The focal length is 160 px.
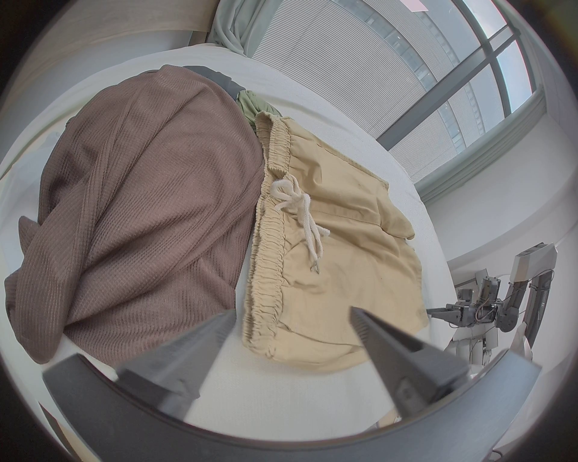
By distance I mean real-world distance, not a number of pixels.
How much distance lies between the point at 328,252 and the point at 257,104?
0.28 meters

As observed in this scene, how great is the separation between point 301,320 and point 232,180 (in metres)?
0.16

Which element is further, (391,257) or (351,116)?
(351,116)

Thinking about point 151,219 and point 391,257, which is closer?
point 151,219

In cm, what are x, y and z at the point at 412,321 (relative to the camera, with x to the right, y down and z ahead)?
(27.7, 20.2, 26.1)

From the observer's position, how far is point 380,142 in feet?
3.95

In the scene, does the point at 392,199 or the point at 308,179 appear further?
the point at 392,199

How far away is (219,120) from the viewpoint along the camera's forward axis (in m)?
0.17

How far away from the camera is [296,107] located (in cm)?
41.8

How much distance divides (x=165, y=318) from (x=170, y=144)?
0.15m

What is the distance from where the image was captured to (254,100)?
0.750ft

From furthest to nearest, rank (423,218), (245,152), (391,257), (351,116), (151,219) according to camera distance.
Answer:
(351,116), (423,218), (391,257), (245,152), (151,219)

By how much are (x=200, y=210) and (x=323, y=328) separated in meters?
0.18

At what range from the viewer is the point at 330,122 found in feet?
1.71

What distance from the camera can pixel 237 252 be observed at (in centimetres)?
14.5

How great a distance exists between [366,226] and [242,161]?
0.696 ft

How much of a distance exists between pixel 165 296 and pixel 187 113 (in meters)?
0.19

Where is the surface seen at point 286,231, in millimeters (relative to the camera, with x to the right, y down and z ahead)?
(-3, 0, 175)

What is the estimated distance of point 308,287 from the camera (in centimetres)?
17.4

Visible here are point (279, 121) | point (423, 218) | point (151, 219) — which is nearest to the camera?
point (151, 219)

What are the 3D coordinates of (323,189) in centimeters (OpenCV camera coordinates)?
(4.7, -5.7, 20.5)

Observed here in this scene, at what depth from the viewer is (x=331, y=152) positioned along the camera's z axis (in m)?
0.29

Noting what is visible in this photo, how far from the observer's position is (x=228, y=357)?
0.10 metres
